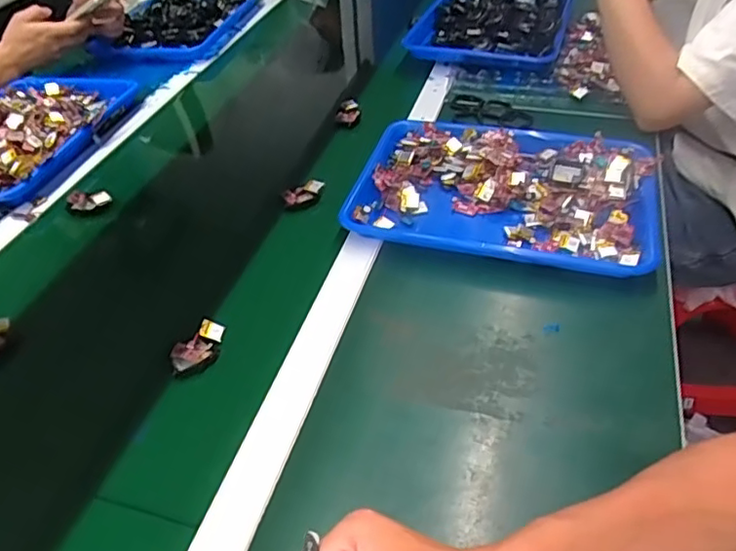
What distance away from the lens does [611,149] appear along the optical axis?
0.739 meters

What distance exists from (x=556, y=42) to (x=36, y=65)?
870 millimetres

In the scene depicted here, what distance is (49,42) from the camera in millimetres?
1019

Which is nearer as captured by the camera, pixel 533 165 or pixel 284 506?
pixel 284 506

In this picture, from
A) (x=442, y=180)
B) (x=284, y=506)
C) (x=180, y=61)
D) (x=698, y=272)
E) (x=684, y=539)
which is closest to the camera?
(x=684, y=539)

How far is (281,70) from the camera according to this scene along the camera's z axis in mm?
1505

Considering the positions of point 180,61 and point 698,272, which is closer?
point 698,272

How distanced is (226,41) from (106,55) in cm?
22.2

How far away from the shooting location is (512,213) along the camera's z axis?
0.698 meters

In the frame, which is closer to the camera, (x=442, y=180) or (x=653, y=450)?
(x=653, y=450)

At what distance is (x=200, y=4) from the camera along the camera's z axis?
4.001 ft

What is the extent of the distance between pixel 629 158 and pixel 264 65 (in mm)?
972

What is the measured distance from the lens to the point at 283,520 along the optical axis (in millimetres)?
446

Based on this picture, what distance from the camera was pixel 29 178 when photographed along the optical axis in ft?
2.539

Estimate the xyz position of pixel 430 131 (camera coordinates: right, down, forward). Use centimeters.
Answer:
(8.1, -18.8, 79.7)

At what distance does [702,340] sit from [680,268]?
47.6 centimetres

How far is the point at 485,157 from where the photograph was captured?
2.435ft

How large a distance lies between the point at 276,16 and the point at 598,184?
0.943 meters

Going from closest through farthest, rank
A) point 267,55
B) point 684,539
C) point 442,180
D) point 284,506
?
1. point 684,539
2. point 284,506
3. point 442,180
4. point 267,55

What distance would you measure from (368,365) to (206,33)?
872 mm

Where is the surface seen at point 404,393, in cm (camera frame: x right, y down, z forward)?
(3.1, 10.2, 52.3)

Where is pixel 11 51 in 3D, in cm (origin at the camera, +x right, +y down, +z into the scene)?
(-59.5, -37.5, 101.0)

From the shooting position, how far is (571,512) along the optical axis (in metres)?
0.370
